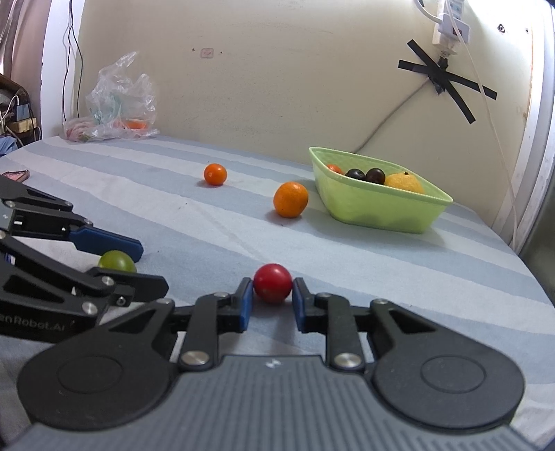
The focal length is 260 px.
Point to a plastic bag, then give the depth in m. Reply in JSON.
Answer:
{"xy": [118, 100], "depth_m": 0.524}

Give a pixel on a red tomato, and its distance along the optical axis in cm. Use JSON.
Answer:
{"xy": [272, 282], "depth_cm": 14.4}

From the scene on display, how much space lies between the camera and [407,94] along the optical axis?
0.41 metres

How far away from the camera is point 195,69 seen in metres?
0.51

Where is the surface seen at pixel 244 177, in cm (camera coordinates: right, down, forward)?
(-3.7, -6.4, 36.3)

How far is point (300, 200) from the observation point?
0.833 ft

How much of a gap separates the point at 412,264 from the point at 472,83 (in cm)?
44.0

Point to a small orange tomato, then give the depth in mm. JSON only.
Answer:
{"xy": [215, 174], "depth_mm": 309}

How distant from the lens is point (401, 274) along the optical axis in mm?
202

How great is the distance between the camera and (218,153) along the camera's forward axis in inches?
19.14

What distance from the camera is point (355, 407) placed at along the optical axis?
0.04m

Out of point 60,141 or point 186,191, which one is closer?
point 186,191

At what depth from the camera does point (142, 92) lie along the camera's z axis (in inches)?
20.58

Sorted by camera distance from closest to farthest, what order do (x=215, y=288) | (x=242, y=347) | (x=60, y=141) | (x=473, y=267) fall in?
(x=242, y=347)
(x=215, y=288)
(x=473, y=267)
(x=60, y=141)

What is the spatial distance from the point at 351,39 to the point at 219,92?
1.015 feet

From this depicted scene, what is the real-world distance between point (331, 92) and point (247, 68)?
0.19m

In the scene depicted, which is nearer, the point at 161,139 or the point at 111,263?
the point at 111,263

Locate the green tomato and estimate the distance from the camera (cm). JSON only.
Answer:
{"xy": [116, 262], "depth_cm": 13.9}

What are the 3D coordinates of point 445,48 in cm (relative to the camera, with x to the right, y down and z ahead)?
(32.7, -32.7, 31.7)

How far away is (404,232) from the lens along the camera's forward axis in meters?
0.28

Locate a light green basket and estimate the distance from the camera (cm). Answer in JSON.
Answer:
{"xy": [381, 211], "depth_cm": 25.6}

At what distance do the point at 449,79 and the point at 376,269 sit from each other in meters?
0.44
